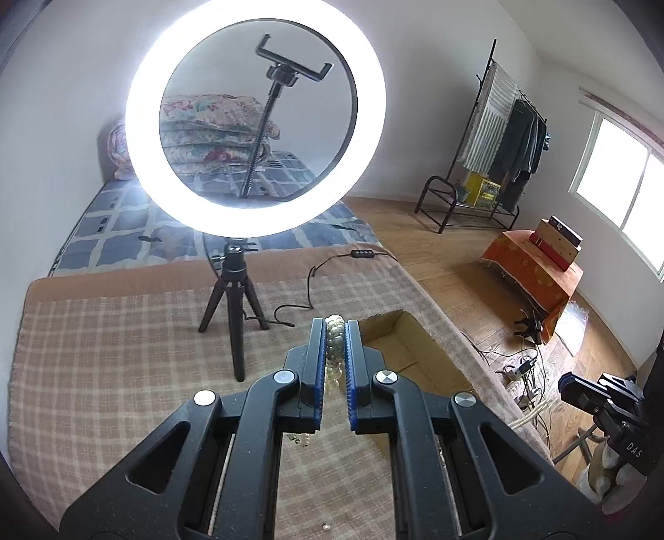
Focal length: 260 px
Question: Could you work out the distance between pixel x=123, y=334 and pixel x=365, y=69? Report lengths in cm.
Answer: Around 50.9 cm, point to point.

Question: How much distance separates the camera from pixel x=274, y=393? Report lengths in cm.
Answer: The depth is 7.0 cm.

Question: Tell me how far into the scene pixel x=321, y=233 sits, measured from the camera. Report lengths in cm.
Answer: Roughly 76.6 cm.

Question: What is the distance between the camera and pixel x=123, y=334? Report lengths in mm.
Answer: Its depth is about 312 mm.

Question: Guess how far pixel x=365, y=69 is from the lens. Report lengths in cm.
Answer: Depth: 19.2 cm.

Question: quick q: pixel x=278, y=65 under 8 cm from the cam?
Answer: No

